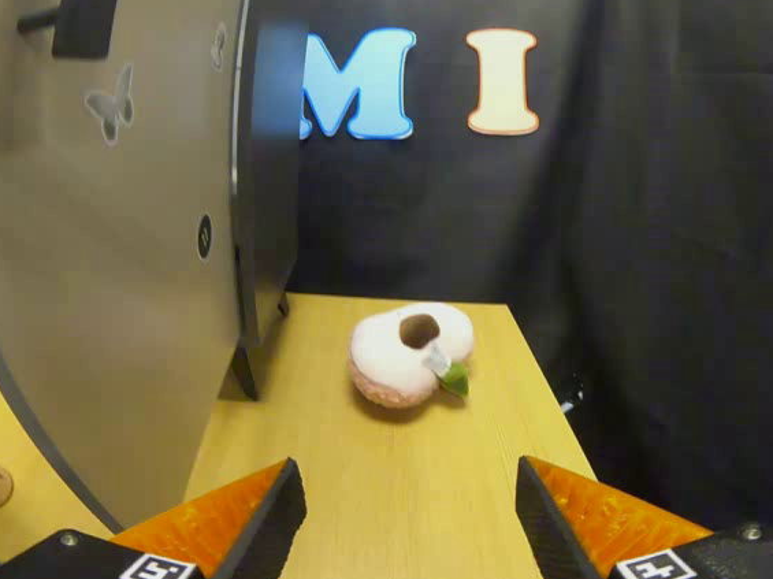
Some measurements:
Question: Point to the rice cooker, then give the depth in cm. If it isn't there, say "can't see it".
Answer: can't see it

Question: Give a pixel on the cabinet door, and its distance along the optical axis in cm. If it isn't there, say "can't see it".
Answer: (107,177), 17.9 cm

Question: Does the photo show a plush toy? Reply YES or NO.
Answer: YES

